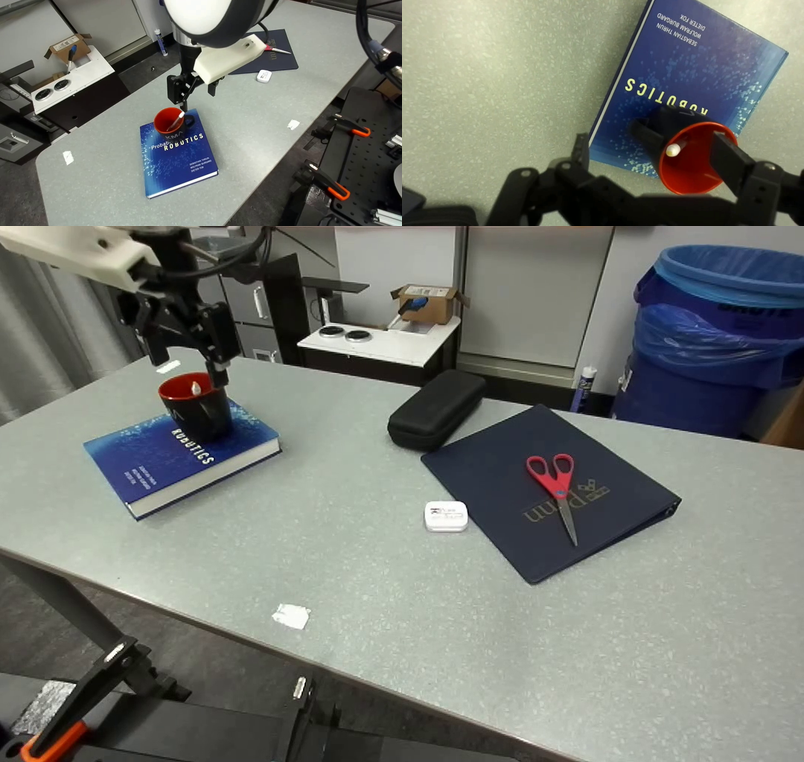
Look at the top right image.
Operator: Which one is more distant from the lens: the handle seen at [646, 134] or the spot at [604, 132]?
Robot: The spot at [604, 132]
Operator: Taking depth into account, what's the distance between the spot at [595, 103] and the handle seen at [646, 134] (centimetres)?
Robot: ~11.3 cm
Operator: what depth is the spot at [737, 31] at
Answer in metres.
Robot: ~0.288 m
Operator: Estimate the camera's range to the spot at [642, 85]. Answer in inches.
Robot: ~11.5 in
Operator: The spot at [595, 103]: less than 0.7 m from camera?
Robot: Yep
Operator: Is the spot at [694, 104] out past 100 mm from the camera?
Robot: Yep
